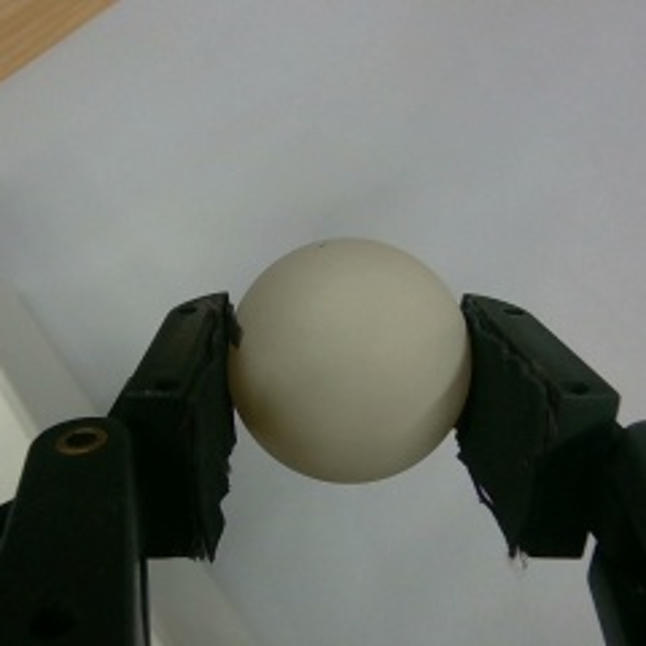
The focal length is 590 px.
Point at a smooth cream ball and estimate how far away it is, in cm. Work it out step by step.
Pixel: (348, 362)
Endpoints: (230, 360), (469, 360)
Apparent span = 469 − 230 = 239 px
Real span ≈ 3.8 cm
Distance from the camera = focal length × real span / apparent span = 590 × 3.8 / 239 = 9.4 cm
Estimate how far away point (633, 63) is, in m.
0.283
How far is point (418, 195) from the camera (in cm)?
26.8
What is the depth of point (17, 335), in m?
0.207
